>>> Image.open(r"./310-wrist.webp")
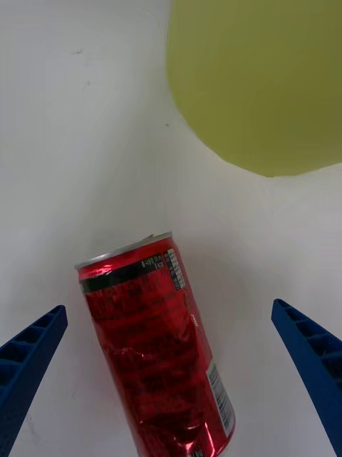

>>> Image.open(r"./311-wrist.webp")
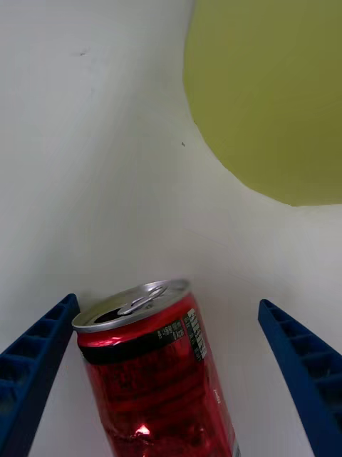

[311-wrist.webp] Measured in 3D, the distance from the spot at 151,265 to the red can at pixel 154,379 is 2.5 in.
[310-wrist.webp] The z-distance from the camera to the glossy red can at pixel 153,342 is 4.7 in.
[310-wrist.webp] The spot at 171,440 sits 4.7 in from the camera.
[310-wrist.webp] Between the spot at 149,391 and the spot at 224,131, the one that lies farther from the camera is the spot at 224,131.
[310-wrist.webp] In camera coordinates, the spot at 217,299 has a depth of 7.2 in.
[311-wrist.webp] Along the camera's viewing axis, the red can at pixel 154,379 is 3.8 in out.
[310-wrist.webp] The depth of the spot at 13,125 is 6.5 in.
